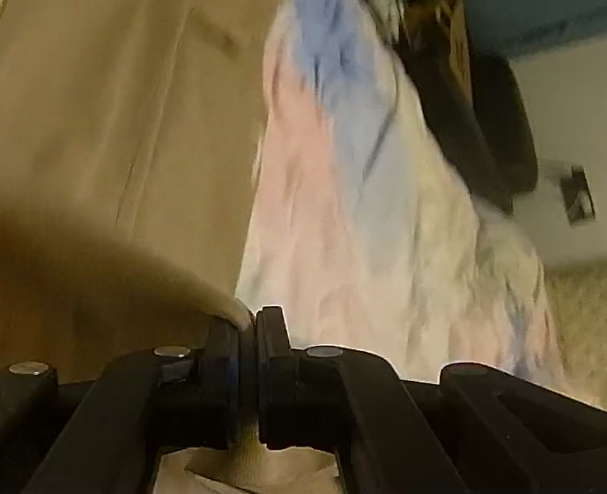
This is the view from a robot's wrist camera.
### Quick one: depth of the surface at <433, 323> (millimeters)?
Maybe 928 mm.

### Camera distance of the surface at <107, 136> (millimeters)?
351 mm.

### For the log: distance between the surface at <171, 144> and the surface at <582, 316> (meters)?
approx 1.500 m

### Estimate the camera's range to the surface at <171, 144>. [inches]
The camera is 16.0 in from the surface at <171, 144>.

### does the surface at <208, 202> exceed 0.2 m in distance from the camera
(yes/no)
yes

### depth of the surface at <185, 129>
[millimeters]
424 mm or so.

